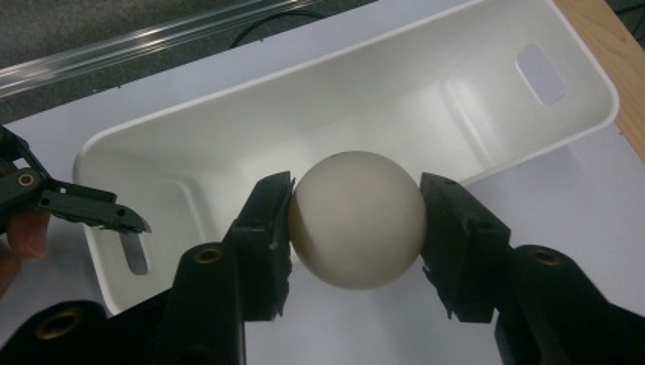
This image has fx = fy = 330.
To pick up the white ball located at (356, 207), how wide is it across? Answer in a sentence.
Side to side, the width of the white ball located at (356, 207) is about 3.7 centimeters.
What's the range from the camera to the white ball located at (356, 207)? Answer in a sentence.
Relative to the camera, the white ball located at (356, 207) sits at a depth of 8.7 centimeters.
